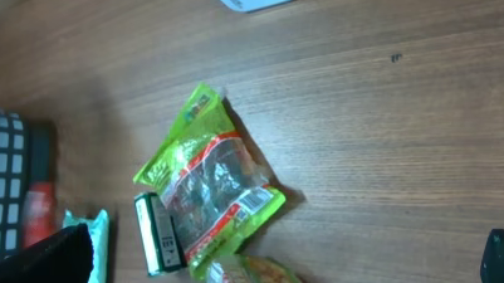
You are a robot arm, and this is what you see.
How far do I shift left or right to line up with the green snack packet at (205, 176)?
9 centimetres to the left.

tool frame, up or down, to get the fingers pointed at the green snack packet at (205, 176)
Down.

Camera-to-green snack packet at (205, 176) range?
44 centimetres.

